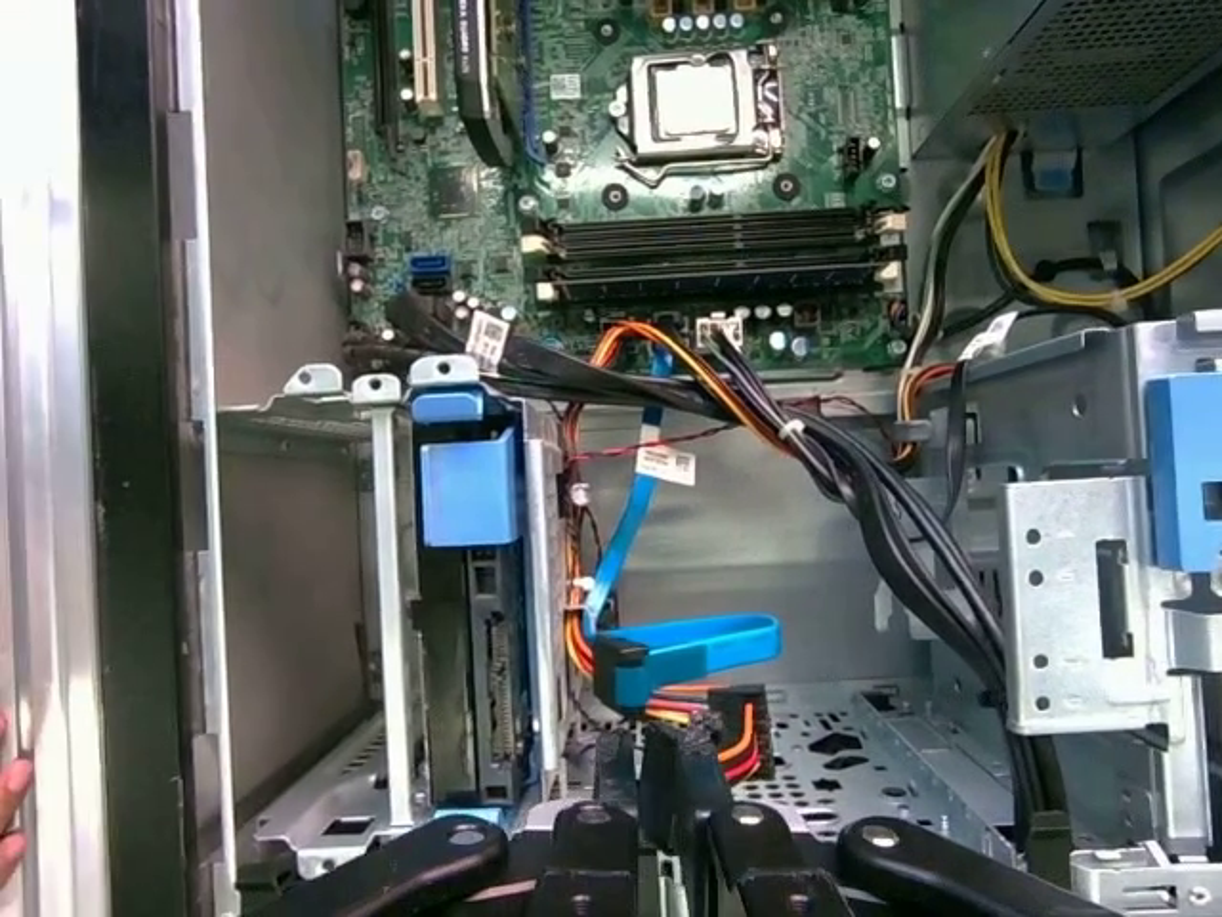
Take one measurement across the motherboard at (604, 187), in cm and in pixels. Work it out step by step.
True size: about 24.4 cm
Opposite edges: (348, 187), (904, 187)
Size in pixels = 904 - 348 = 556 px
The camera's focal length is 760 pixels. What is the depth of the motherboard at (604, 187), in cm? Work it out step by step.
Distance from the camera = focal length * true size / size in pixels = 760 * 24.4 / 556 = 33.4 cm
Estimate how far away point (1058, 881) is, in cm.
17.3
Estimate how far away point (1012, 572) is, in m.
0.18
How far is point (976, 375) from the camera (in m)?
0.25
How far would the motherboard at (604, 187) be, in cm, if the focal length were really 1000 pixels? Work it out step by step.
Distance from the camera = focal length * true size / size in pixels = 1000 * 24.4 / 556 = 43.9 cm
